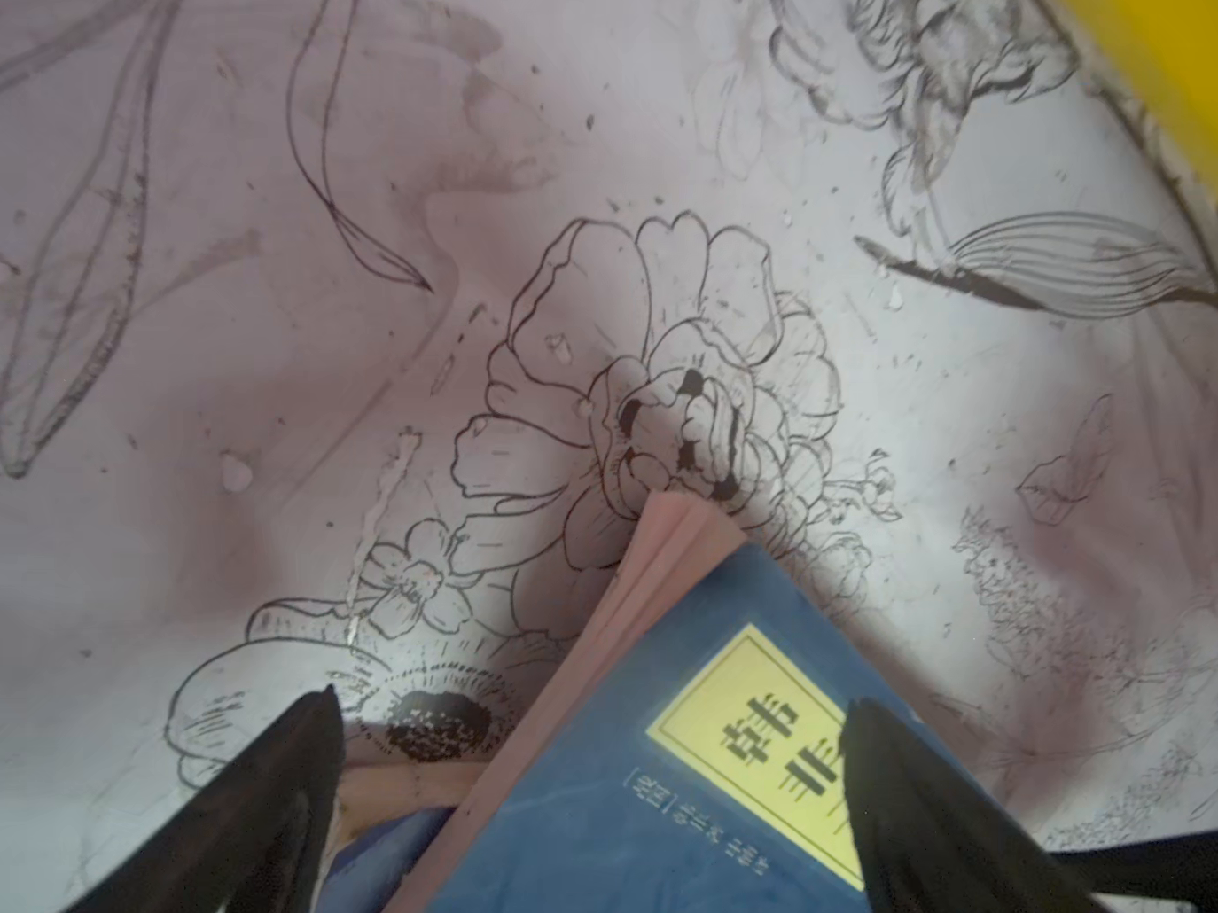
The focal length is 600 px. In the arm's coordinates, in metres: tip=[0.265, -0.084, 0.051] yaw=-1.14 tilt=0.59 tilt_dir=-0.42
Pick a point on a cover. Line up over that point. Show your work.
Cover: at (647, 792)
Where the gripper would land: (494, 619)
Gap right in the image ~ 0.025 m
Gap up in the image ~ -0.030 m
Image right, in the arm's axes = (cos(yaw), sin(yaw)) = (cos(-1.14), sin(-1.14)) = (0.418, -0.909)
Image up, in the arm's axes = (-sin(yaw), cos(yaw)) = (0.909, 0.418)
Move = gap right * image right + gap up * image up = 0.025 * (0.418, -0.909) + (-0.030) * (0.909, 0.418) = (-0.017, -0.035) m
Goal = tip + move = (0.265, -0.084) + (-0.017, -0.035) = (0.248, -0.119) m
Length of the move = sqrt((-0.017)**2 + (-0.035)**2) = 0.039 m
Already lined up (within 0.02 m)? 0.039 >= 0.02, so no
